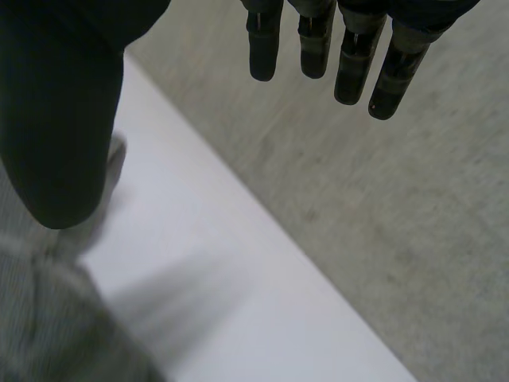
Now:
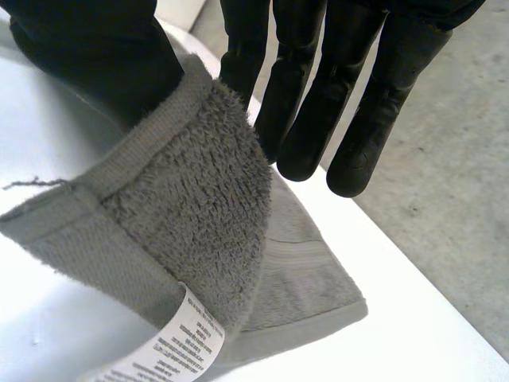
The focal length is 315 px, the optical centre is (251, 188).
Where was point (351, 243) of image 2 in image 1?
[249, 252]
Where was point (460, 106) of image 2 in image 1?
[348, 123]
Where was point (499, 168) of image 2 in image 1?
[377, 179]
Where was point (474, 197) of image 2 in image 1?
[359, 204]
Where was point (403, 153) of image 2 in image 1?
[303, 163]
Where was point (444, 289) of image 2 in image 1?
[336, 283]
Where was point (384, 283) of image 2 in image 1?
[276, 288]
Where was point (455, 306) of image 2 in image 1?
[345, 298]
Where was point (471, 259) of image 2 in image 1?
[357, 258]
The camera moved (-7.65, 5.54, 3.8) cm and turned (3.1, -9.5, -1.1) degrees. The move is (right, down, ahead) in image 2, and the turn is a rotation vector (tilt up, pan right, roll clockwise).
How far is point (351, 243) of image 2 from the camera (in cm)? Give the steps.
Match in image 1: (249, 252)
Lens distortion: small
With the camera's turn undone = (249, 252) rotated by (-3.1, 9.5, 1.1) degrees = (301, 271)
Shift in x = 301 - 351 = -50 px
Pixels from centre = 301 - 251 = 50 px
Depth = (focal length * move right - pixels from centre * move ahead) / shift = (315 * (-7.65) - 50 * 3.8) / (-50) = (-2409.75 - 190) / (-50) = -2599.75 / (-50) = 52.0 cm
